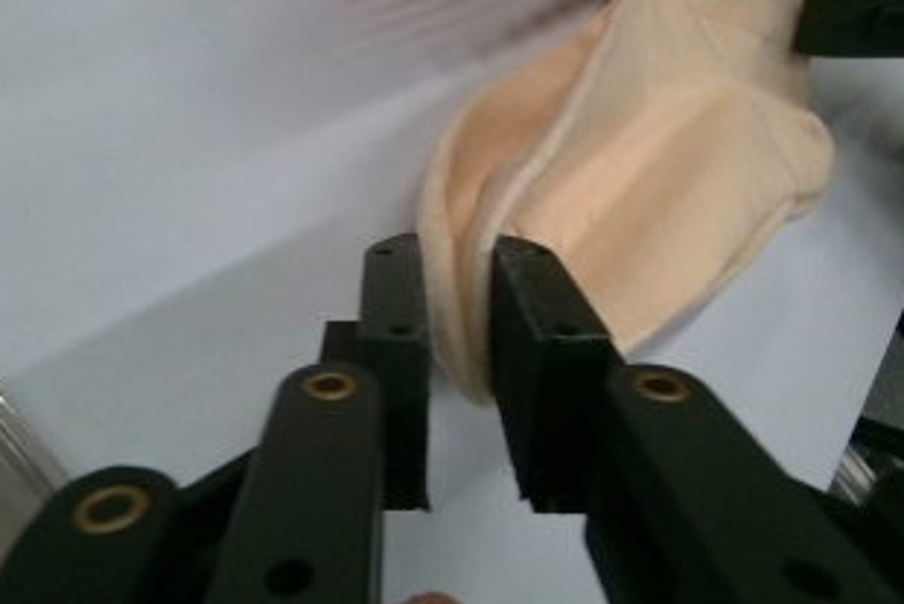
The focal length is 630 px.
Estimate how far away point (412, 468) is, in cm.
8.0
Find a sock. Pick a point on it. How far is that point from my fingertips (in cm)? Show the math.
Where the fingertips would meet: pixel (448, 316), depth ~ 11.2 cm
Sock: pixel (631, 194), depth ~ 16.2 cm
Ahead = object depth - fingertip depth = 16.2 - 11.2 = 5.0 cm
Right of the fingertips ~ 5.2 cm
Down from the fingertips ~ -2.8 cm
Straight-line distance = sqrt(ahead**2 + right**2 + down**2) = sqrt(5.0**2 + 5.2**2 + (-2.8)**2) = 7.7 cm
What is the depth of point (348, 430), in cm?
6.5
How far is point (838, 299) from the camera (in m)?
0.197
